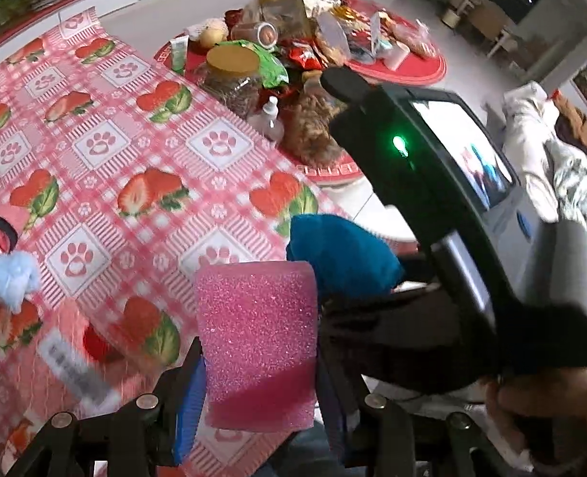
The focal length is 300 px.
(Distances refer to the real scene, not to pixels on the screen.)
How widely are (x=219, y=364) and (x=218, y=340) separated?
10mm

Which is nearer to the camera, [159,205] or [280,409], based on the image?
[280,409]

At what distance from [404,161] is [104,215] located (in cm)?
34.8

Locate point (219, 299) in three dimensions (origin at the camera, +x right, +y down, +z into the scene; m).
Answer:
(-0.025, 0.021, 0.097)

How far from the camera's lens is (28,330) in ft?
0.74

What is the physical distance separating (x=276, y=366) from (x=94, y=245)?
29.9 cm

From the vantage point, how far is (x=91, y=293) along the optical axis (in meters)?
0.27

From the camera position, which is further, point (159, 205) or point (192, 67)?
point (192, 67)

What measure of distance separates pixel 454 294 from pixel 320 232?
0.387 ft

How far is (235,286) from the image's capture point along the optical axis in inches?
3.85

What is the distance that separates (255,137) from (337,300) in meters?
0.32

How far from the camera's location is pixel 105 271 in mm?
284

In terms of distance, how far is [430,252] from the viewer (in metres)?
0.08

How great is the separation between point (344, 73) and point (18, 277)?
0.65 metres

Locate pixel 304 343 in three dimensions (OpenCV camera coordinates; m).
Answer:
(0.005, 0.038, 0.104)

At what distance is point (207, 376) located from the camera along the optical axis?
0.10m

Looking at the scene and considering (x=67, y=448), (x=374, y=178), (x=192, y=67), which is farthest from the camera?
(x=192, y=67)

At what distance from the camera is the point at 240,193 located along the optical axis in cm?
37.3

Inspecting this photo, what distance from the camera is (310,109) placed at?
630 mm

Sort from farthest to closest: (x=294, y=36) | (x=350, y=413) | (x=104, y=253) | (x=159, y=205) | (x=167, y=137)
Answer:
(x=294, y=36) > (x=167, y=137) > (x=159, y=205) > (x=104, y=253) > (x=350, y=413)

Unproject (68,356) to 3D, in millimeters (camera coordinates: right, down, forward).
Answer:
(-131, 67, 126)

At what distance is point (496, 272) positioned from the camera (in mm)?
68

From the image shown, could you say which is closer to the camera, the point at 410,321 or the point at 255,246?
the point at 410,321
